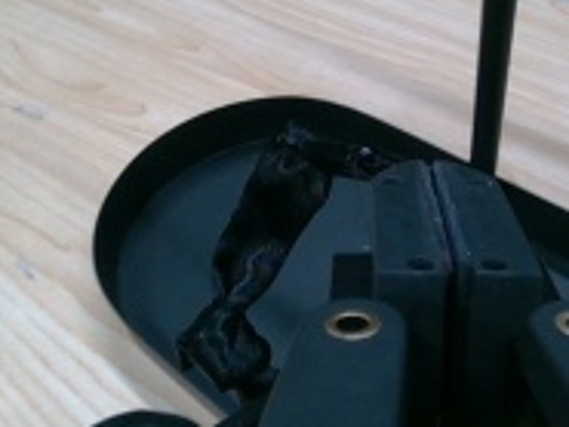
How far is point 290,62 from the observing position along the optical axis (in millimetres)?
425

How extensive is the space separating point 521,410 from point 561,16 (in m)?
0.407

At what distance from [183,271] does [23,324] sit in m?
0.074

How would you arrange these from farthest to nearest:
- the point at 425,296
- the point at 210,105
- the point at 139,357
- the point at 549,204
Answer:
1. the point at 210,105
2. the point at 139,357
3. the point at 549,204
4. the point at 425,296

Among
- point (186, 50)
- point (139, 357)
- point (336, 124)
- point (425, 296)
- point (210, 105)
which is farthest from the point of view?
point (186, 50)

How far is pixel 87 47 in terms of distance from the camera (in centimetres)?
46.6

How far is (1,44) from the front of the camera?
48.4 cm

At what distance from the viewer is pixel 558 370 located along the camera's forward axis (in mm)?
62

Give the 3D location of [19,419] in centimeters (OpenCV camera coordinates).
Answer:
(-10.6, 8.4, 29.0)

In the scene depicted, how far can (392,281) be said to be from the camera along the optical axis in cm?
7.9

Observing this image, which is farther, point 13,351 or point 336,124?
point 336,124

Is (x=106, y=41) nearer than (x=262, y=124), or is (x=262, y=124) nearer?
(x=262, y=124)

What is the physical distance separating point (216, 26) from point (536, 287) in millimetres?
419

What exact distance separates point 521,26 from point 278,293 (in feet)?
0.815

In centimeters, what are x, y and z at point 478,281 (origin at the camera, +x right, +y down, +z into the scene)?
(2.2, 0.8, 7.5)

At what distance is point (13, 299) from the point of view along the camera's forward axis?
33.3 cm

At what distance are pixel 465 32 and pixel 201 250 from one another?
0.748 ft

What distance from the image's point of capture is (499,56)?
228mm

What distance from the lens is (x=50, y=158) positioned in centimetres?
39.7

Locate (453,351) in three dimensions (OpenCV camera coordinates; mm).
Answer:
(21, 17, 81)

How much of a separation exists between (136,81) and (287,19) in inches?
4.29

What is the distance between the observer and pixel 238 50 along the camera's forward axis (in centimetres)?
44.2

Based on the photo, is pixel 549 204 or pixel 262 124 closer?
pixel 549 204
